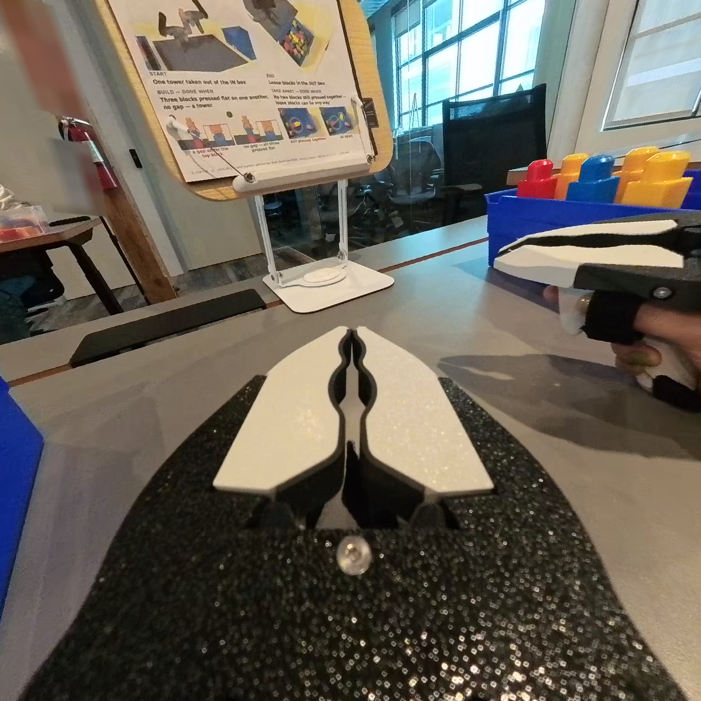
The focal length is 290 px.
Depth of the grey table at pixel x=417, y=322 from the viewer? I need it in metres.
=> approx. 0.345 m
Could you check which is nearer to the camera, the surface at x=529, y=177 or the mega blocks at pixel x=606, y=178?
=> the mega blocks at pixel x=606, y=178
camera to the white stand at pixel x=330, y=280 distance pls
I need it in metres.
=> approx. 0.481 m
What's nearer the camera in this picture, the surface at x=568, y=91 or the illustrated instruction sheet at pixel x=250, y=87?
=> the illustrated instruction sheet at pixel x=250, y=87
